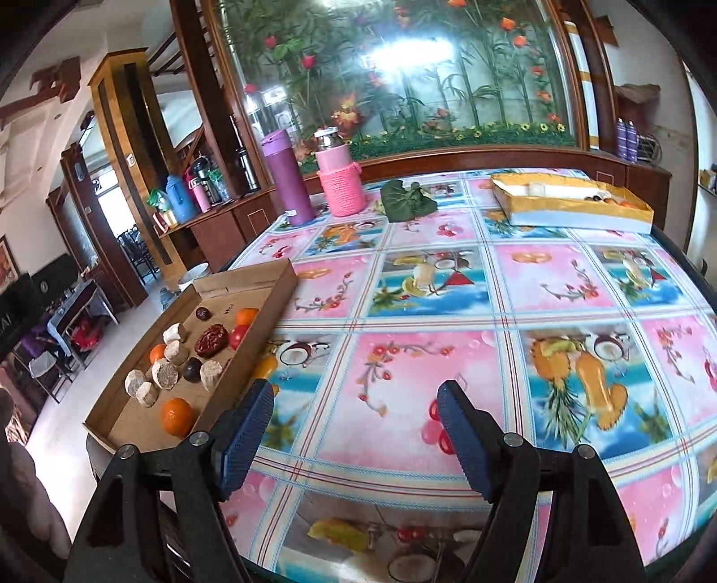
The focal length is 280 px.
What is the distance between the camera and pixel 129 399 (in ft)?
0.84

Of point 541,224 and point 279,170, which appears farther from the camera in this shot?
point 279,170

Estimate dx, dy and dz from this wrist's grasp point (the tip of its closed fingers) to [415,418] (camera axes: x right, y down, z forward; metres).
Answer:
(0.041, 0.038, 0.047)

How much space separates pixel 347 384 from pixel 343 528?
0.377 feet

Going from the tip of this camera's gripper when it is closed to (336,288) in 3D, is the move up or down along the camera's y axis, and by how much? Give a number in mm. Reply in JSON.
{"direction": "up", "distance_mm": 62}

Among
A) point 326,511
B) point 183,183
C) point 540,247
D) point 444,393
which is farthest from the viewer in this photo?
point 183,183

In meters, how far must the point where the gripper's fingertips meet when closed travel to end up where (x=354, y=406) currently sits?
0.08

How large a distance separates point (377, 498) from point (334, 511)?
0.091ft

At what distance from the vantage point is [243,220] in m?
1.48

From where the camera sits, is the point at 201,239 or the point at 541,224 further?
the point at 201,239

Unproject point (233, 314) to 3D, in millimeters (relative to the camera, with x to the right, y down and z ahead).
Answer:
(-163, 7, 346)

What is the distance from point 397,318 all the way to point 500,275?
0.419 feet

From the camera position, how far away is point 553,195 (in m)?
0.39

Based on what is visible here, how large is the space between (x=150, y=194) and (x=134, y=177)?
0.29 m

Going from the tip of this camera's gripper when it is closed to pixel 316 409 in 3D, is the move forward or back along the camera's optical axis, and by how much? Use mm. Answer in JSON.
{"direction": "forward", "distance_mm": 73}

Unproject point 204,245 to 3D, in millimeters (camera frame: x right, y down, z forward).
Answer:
(-1008, -427, 1625)

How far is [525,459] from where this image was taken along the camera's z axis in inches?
2.27

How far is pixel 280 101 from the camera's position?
115.6cm

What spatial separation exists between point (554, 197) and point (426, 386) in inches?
12.83

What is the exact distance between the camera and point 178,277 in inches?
79.34

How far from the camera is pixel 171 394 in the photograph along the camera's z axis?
247 millimetres

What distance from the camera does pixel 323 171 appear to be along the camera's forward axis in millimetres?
497

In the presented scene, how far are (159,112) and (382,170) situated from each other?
199.6cm

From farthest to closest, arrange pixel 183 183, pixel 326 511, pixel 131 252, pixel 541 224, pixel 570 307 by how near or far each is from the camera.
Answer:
pixel 131 252, pixel 183 183, pixel 541 224, pixel 570 307, pixel 326 511

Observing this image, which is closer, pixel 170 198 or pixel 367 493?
pixel 367 493

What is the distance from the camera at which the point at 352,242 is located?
16.93 inches

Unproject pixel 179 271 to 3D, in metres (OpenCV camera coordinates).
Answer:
(-1.458, -0.321, 1.957)
